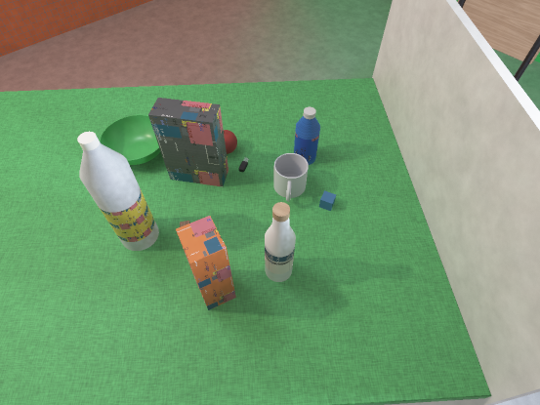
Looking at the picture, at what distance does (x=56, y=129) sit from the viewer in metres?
1.08

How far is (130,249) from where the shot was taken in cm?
83.0

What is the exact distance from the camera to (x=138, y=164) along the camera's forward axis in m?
0.99

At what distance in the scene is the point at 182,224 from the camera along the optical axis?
0.85 metres

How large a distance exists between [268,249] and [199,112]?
0.34 metres

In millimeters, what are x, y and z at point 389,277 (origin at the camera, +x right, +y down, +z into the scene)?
(260, 165, 795)

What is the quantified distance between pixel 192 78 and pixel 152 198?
189.6cm

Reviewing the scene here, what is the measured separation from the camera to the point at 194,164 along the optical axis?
0.89 meters

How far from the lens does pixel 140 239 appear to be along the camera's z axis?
2.628 ft

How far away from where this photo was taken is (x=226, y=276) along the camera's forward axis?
2.203 ft

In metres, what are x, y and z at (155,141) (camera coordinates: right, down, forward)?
(-0.327, -0.175, 1.035)

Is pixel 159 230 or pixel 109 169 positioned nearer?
pixel 109 169

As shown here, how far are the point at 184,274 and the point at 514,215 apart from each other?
2.082 feet

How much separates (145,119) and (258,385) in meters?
0.76

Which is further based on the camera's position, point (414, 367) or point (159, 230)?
point (159, 230)

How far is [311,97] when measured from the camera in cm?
117.0
